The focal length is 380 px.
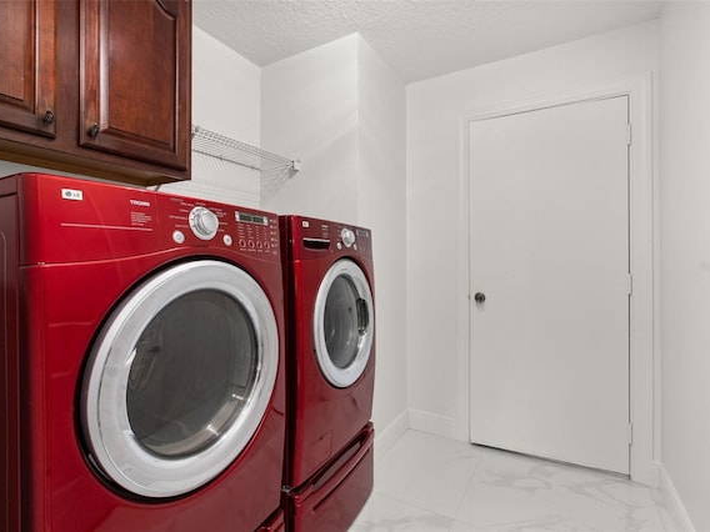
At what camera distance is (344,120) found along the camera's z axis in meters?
2.11

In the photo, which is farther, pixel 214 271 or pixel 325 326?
pixel 325 326

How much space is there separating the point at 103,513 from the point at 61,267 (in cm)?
50

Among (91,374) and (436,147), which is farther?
(436,147)

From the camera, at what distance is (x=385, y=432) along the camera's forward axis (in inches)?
92.2

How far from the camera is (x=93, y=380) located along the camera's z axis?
2.39ft

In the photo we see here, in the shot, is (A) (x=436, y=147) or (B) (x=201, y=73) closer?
(B) (x=201, y=73)

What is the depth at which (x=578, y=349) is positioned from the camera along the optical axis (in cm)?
218

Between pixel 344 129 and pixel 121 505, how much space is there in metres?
1.87

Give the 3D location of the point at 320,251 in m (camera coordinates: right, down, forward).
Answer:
(-0.13, -0.06, 1.45)

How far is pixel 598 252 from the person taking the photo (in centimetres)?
213

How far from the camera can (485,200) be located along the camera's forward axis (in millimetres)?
2406

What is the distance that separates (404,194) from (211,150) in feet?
4.10

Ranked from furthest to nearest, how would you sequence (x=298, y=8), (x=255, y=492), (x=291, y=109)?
(x=291, y=109)
(x=298, y=8)
(x=255, y=492)

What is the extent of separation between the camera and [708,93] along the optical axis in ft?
4.60

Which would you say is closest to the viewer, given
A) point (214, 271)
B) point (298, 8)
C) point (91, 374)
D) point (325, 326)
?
point (91, 374)

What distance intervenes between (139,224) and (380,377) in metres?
1.77

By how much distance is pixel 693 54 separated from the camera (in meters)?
1.53

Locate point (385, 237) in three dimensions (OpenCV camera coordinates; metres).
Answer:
(0.19, -0.17, 2.36)

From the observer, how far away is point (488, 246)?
7.88 feet

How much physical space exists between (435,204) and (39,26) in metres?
2.09

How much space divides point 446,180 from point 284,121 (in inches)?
43.1

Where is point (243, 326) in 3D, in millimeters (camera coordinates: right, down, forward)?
(-329, 177, 1112)
